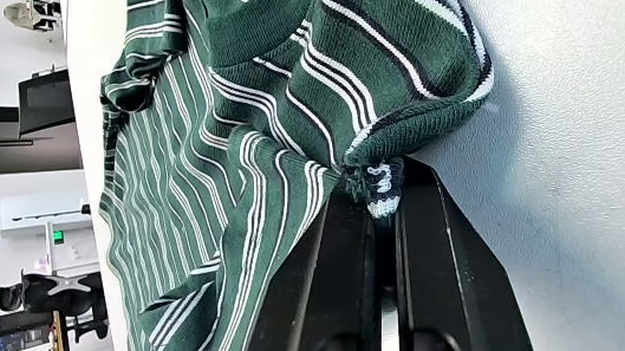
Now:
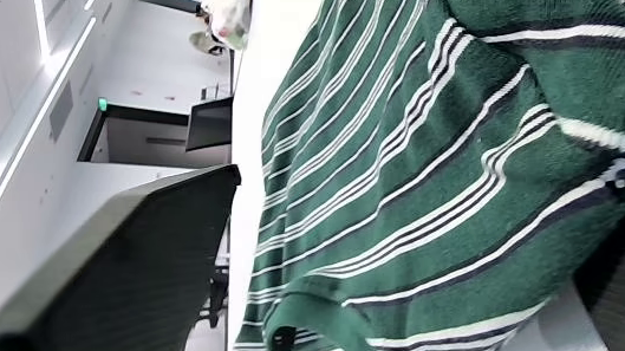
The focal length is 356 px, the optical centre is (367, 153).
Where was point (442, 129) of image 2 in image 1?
moved
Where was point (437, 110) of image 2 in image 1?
moved
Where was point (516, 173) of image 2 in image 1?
moved
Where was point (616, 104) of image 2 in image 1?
moved
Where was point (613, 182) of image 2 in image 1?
moved
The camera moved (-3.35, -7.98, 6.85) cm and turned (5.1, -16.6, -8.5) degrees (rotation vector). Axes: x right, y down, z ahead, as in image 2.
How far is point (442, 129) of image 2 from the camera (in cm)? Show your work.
Match in image 1: it moved, so can't triangulate
Depth by eye ≈ 11.7 cm
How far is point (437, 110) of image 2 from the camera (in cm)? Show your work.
Match in image 1: it moved, so can't triangulate
Depth by eye ≈ 11.5 cm
